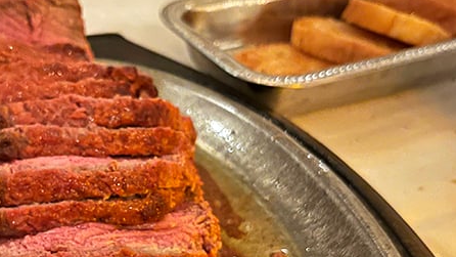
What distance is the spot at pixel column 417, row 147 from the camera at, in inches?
The spot at pixel column 417, row 147 sits about 21.6 inches away.
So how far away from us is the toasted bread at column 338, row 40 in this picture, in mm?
574 millimeters from the camera.
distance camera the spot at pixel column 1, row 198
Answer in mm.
Its depth is about 461 millimeters.
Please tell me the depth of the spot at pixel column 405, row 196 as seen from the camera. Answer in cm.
Around 52.2 centimeters.
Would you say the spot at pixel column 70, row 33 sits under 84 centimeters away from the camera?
Yes.
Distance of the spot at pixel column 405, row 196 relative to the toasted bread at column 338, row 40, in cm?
Approximately 10.4 centimeters.
